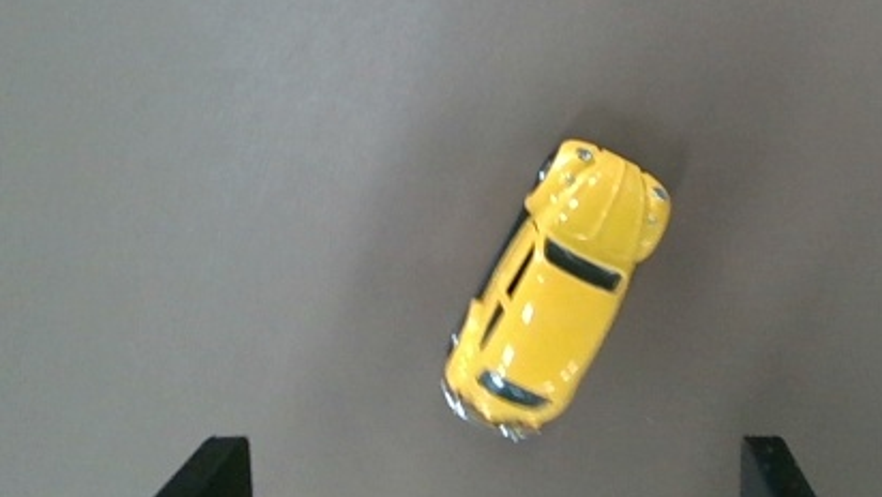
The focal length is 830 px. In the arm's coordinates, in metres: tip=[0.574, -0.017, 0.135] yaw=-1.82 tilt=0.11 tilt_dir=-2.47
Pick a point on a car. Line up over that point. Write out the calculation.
Car: pixel (557, 294)
Where the gripper would land: (488, 248)
Gap right in the image ≈ 0.023 m
Gap up in the image ≈ -0.008 m
Image right, in the arm's axes = (cos(yaw), sin(yaw)) = (cos(-1.82), sin(-1.82)) = (-0.247, -0.969)
Image up, in the arm's axes = (-sin(yaw), cos(yaw)) = (0.969, -0.247)
Move = gap right · image right + gap up · image up = 0.023 · (-0.247, -0.969) + (-0.008) · (0.969, -0.247) = (-0.013, -0.020) m
New position = tip + move = (0.574, -0.017) + (-0.013, -0.020) = (0.561, -0.037) m
Length of the move = √((-0.013)² + (-0.020)²) = 0.024 m
Lined up before the move (within 0.02 m)? 0.024 ≥ 0.02, so no
